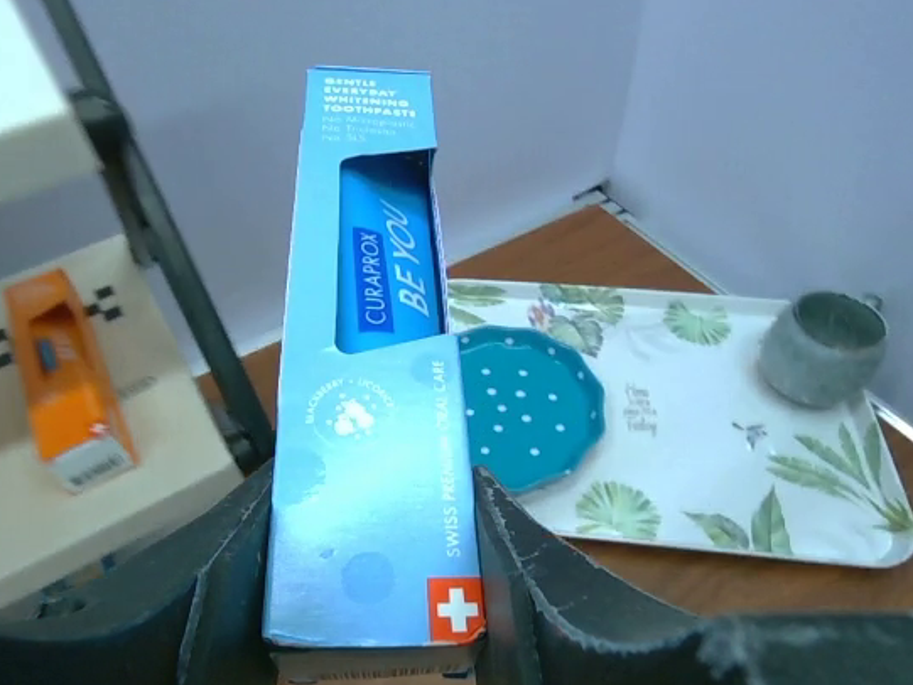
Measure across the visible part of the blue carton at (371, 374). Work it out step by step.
Real size ≈ 3.6 cm
Edges: (280, 374), (459, 374)
Size in the image = 459 − 280 = 179 px
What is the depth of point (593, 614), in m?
0.069
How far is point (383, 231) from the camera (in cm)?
16.2
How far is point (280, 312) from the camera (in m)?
0.760
